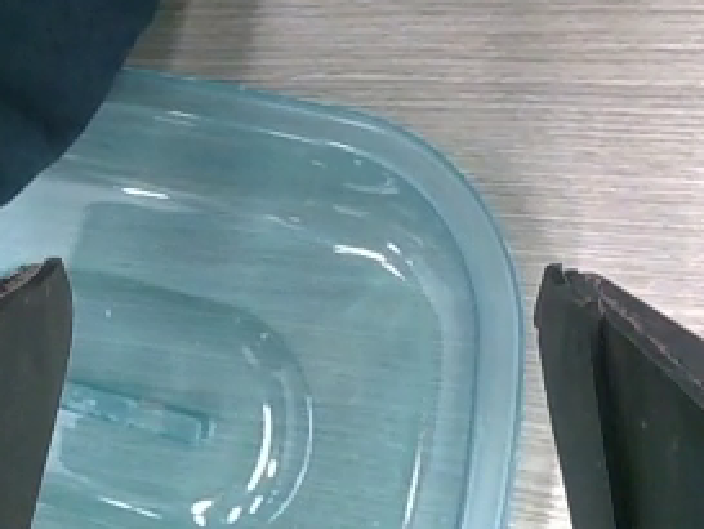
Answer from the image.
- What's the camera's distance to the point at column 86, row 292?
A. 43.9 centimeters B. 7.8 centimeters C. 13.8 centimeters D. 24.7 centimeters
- A. 43.9 centimeters
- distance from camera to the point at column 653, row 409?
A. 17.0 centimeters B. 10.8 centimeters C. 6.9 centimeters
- B. 10.8 centimeters
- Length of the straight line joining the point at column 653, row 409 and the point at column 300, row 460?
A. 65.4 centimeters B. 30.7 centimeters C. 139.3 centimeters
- B. 30.7 centimeters
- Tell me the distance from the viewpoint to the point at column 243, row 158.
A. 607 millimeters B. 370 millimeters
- B. 370 millimeters
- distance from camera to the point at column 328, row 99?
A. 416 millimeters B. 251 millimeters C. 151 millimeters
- A. 416 millimeters
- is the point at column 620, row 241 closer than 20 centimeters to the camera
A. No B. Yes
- A. No
